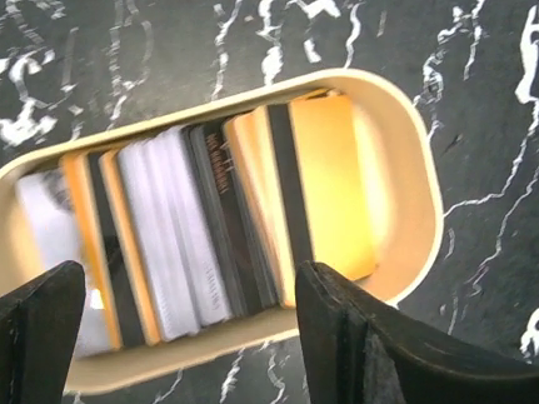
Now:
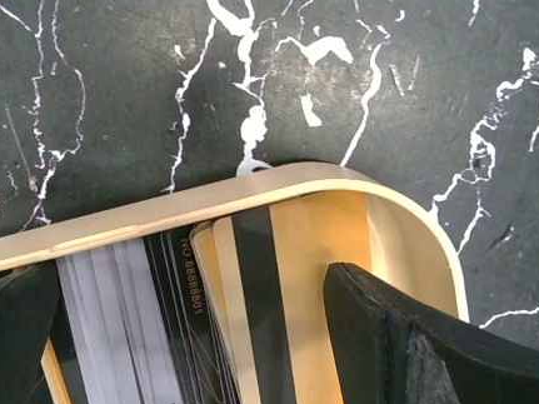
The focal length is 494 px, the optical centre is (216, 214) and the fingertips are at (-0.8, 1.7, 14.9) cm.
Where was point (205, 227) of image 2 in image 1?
[232, 119]
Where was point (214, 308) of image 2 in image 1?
[240, 182]
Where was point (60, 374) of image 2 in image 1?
[130, 234]
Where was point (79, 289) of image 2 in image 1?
[136, 170]
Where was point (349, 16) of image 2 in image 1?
out of view
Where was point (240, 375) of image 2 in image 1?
[266, 234]
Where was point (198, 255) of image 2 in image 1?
[227, 140]
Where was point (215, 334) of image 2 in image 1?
[242, 204]
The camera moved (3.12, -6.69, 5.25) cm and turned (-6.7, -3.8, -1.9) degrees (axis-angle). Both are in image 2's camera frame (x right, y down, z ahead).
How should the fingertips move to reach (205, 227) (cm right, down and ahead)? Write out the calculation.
Same point in image 1: (232, 119)
Lens distortion: small
With the camera's turn undone = (232, 119) rotated by (6.7, 3.8, 1.9) degrees = (270, 58)
Shift in y = 58 - 227 = -169 px
Pixels from centre = 58 - 214 = -156 px
Depth = (focal length · move down - pixels from centre · move ahead) / shift = (494 · (-6.69) - (-156) · 5.25) / (-169) = (-3304.86 - (-819)) / (-169) = -2485.86 / (-169) = 14.7 cm
Right of the camera = (x - centre x) · depth / focal length = (205 - 216) · 14.7 / 494 = -0.3 cm
Down from the camera = (y - centre y) · depth / focal length = (227 - 214) · 14.7 / 494 = 0.4 cm
From the fingertips = (right, down, depth) - fingertips = (-0.3, 0.4, 14.7) - (-0.8, 1.7, 14.9) = (0.5, -1.3, -0.2) cm
Would closing now pinch that exact spot? maybe
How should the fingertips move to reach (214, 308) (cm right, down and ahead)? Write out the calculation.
Same point in image 1: (240, 182)
Lens distortion: small
With the camera's turn undone = (240, 182) rotated by (6.7, 3.8, 1.9) degrees = (276, 124)
Shift in y = 124 - 308 = -184 px
Pixels from centre = 124 - 214 = -90 px
Depth = (focal length · move down - pixels from centre · move ahead) / shift = (494 · (-6.69) - (-90) · 5.25) / (-184) = (-3304.86 - (-472.5)) / (-184) = -2832.36 / (-184) = 15.4 cm
Right of the camera = (x - centre x) · depth / focal length = (214 - 216) · 15.4 / 494 = -0.1 cm
Down from the camera = (y - centre y) · depth / focal length = (308 - 214) · 15.4 / 494 = 2.9 cm
From the fingertips = (right, down, depth) - fingertips = (-0.1, 2.9, 15.4) - (-0.8, 1.7, 14.9) = (0.7, 1.2, 0.5) cm
Would closing now pinch that exact spot? maybe
